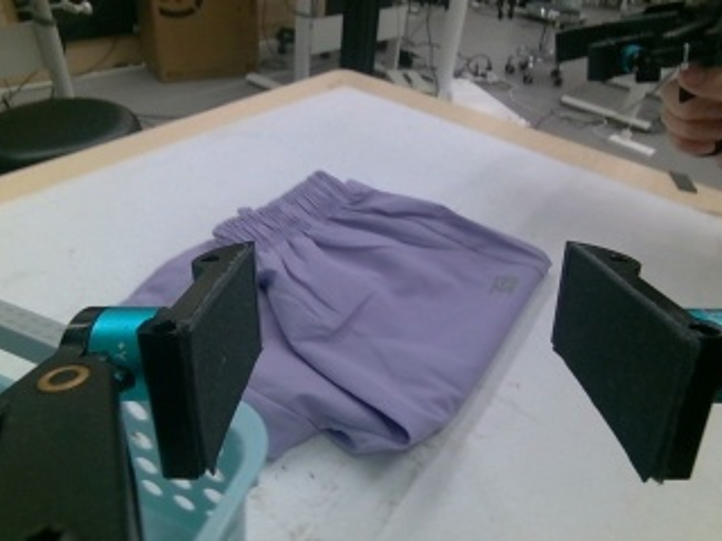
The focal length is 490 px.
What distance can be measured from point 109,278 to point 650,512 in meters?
0.335

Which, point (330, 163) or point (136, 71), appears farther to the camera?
point (136, 71)

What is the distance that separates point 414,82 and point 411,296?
7.088 ft

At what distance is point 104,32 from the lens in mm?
2327

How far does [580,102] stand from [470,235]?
3009 mm

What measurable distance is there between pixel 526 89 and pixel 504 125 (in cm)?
275.5

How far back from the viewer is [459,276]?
34.2 cm

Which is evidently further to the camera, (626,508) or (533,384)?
(533,384)

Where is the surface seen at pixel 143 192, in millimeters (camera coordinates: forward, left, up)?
(409, 182, 65)

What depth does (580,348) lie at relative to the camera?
9.7 centimetres

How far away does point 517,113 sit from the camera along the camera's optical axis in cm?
269.3

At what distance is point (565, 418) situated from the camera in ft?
0.884

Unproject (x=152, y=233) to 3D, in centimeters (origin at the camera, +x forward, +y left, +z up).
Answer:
(36.4, 15.5, 2.8)

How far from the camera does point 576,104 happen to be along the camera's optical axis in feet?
9.501

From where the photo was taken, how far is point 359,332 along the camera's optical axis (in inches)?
11.09

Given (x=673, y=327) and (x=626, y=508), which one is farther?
(x=626, y=508)

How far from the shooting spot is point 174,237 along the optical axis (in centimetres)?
36.1

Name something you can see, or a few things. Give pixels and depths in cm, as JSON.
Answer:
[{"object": "shorts", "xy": [384, 305], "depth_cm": 30.6}]
